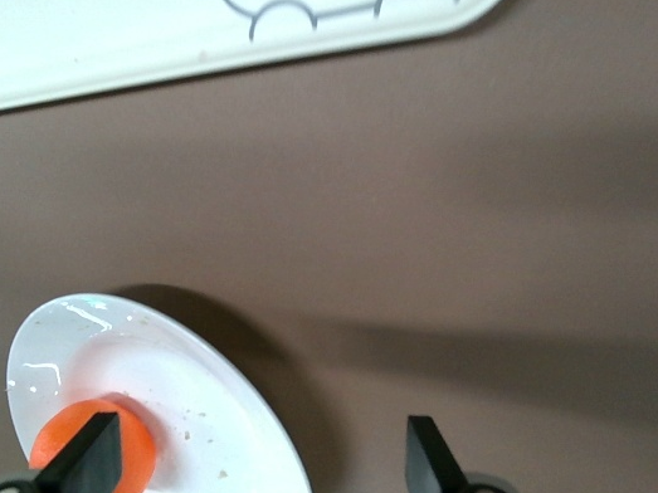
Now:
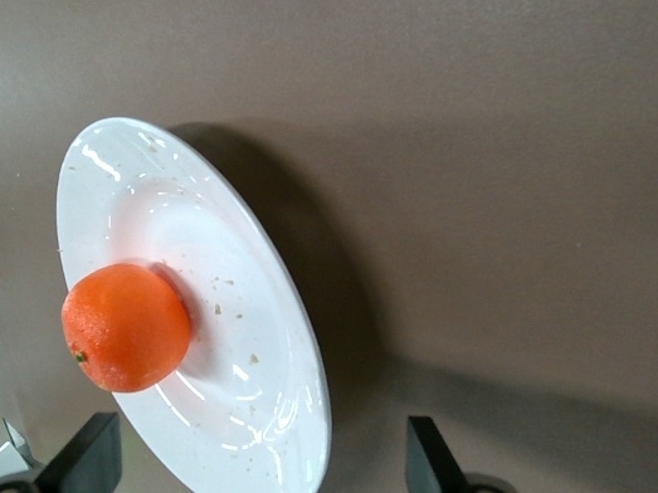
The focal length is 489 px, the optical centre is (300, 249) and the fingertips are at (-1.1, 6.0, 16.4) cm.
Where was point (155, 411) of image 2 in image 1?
out of view
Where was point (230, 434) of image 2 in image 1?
out of view
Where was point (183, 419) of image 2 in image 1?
out of view
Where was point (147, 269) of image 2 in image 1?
[111, 403]
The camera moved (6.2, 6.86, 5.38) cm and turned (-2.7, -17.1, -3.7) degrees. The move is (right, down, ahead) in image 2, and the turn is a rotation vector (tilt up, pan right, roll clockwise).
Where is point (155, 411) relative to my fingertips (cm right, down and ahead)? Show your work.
Same point in image 1: out of view, so can't triangulate
Depth by eye ≈ 32.7 cm
Right of the camera = (x - centre x) * depth / focal length = (155 - 300) * 32.7 / 489 = -9.7 cm
Down from the camera = (y - centre y) * depth / focal length = (411 - 249) * 32.7 / 489 = 10.8 cm
Offset = (right, down, depth) - fingertips = (-9.7, 10.8, 32.7) - (-1.1, 6.0, 16.4) = (-8.6, 4.8, 16.3) cm
Between the fingers? no
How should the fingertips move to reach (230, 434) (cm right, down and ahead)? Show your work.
Same point in image 1: out of view, so can't triangulate
Depth by eye ≈ 28.8 cm
Right of the camera = (x - centre x) * depth / focal length = (230 - 300) * 28.8 / 489 = -4.1 cm
Down from the camera = (y - centre y) * depth / focal length = (434 - 249) * 28.8 / 489 = 10.9 cm
Offset = (right, down, depth) - fingertips = (-4.1, 10.9, 28.8) - (-1.1, 6.0, 16.4) = (-3.0, 4.9, 12.4) cm
Between the fingers? no
